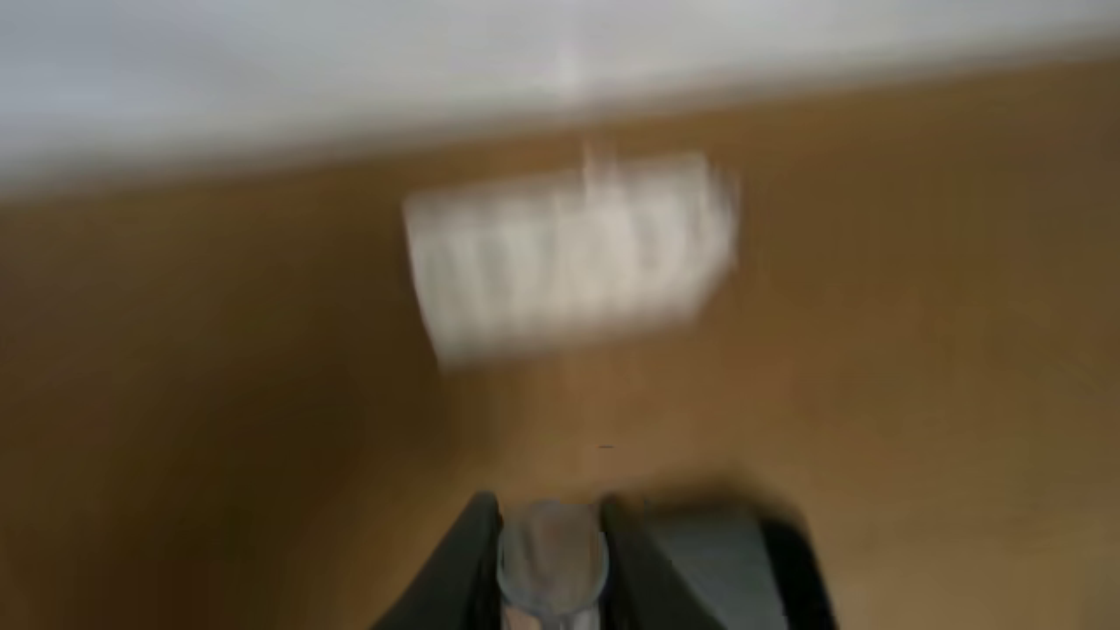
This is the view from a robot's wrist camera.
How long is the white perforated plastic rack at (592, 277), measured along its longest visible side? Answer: Looks like 250 millimetres.
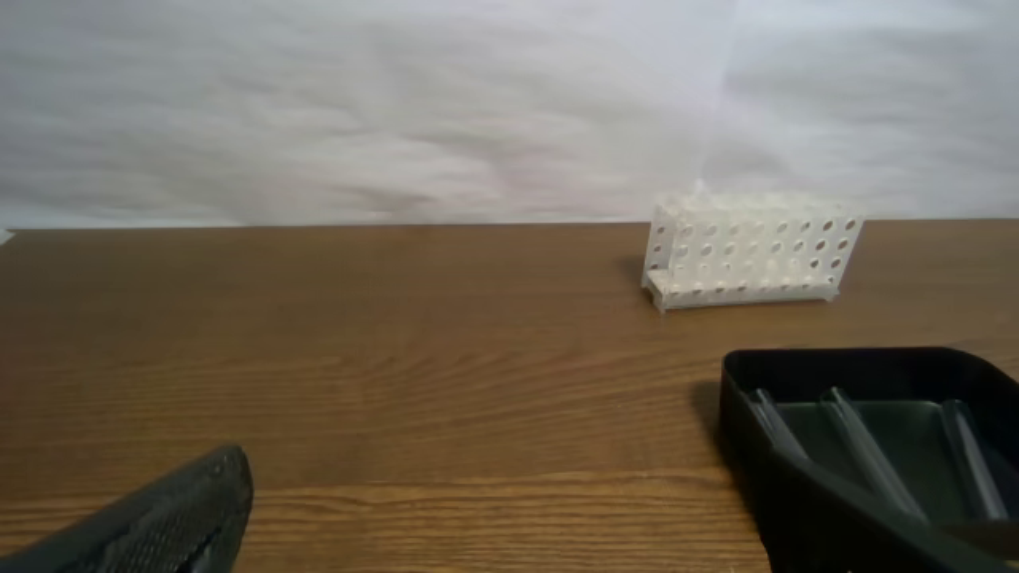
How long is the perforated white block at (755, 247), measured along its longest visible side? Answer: Looks like 184 millimetres.
